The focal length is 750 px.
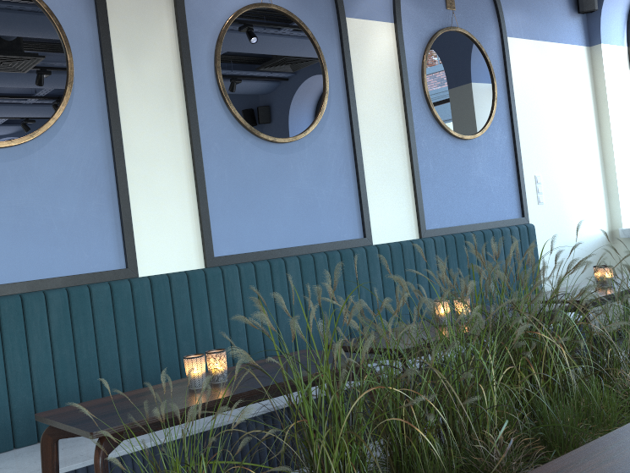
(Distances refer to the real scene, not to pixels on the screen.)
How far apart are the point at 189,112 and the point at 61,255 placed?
1.08 metres

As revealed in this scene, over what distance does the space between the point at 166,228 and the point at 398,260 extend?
1.72m

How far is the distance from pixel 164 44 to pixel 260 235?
1.21 meters

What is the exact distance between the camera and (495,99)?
5973 mm

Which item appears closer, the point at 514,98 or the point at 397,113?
the point at 397,113

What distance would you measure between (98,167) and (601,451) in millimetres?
2928

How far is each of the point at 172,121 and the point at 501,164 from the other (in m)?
2.94

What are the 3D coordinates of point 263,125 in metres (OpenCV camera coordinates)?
(-0.31, -0.66, 4.49)

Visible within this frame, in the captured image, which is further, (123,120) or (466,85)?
(466,85)

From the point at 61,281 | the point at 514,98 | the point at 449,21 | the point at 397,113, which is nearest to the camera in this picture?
the point at 61,281

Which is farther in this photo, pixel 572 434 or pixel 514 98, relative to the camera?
pixel 514 98

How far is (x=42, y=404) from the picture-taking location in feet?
11.3

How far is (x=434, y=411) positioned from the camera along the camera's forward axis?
2063 mm

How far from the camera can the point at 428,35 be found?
555 centimetres

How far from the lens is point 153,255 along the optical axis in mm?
3968

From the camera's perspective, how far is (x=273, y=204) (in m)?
4.51

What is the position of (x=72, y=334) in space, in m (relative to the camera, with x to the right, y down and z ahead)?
(-1.17, 0.47, 3.58)

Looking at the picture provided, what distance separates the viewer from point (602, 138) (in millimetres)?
6987

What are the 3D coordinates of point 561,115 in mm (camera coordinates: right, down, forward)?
(2133, -1049, 6601)

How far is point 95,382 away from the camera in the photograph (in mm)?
3630

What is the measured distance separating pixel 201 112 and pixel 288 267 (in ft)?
3.41

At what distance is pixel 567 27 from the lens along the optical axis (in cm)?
677

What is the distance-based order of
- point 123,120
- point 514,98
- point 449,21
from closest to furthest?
point 123,120
point 449,21
point 514,98
